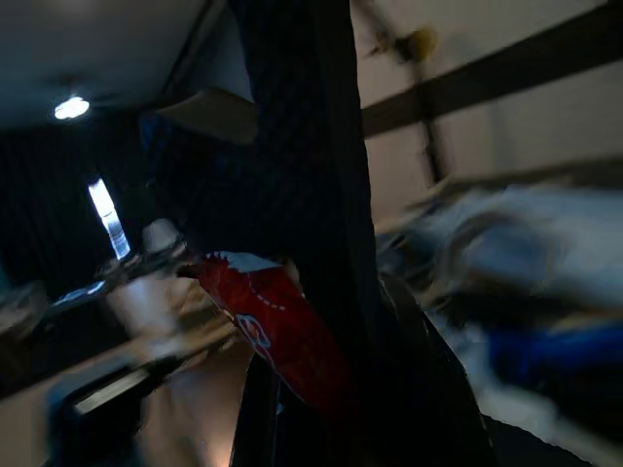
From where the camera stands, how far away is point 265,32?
0.065 m

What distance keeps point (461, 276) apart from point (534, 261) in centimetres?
5.2

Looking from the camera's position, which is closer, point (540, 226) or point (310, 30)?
point (310, 30)

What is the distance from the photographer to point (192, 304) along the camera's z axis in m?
0.707

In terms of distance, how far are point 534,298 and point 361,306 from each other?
0.690ft

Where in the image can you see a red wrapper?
(268, 331)

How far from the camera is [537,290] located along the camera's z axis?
234mm

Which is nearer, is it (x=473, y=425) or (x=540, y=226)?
(x=473, y=425)

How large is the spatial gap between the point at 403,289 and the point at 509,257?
8.77 inches

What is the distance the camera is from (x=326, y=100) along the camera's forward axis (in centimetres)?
6.3

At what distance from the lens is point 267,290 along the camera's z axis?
0.204ft

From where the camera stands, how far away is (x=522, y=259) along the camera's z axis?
256mm

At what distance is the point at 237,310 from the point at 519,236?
255 millimetres

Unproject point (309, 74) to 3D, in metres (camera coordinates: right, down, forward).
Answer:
(-0.001, -0.025, 0.063)

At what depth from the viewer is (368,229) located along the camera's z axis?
63 millimetres

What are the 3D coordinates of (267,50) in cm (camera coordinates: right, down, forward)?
(-0.8, -3.0, 6.6)

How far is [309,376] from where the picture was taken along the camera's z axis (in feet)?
0.211
